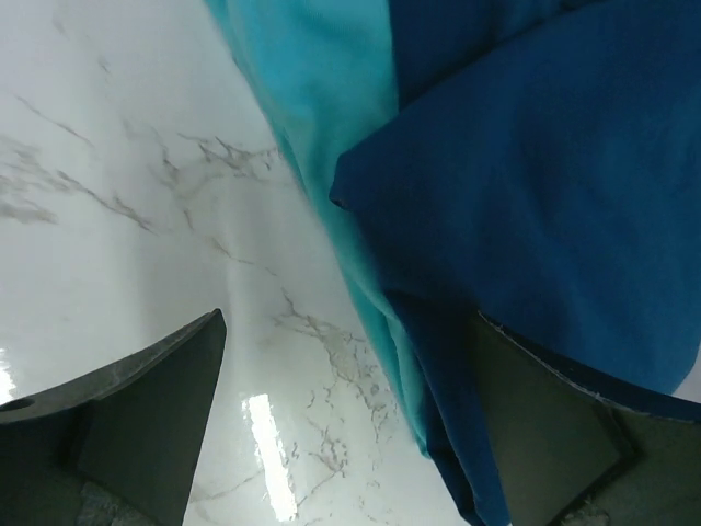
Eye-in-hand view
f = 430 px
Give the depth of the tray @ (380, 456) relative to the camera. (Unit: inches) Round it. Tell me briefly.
I can't see the tray here.
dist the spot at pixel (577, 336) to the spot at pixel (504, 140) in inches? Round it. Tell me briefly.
Around 3 in.
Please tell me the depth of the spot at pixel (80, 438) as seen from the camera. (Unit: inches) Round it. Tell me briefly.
The depth is 3 in.
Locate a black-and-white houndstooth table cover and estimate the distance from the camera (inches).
I can't find the black-and-white houndstooth table cover in this picture.
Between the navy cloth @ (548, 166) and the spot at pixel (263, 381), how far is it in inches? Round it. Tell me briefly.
The distance is about 5 in.
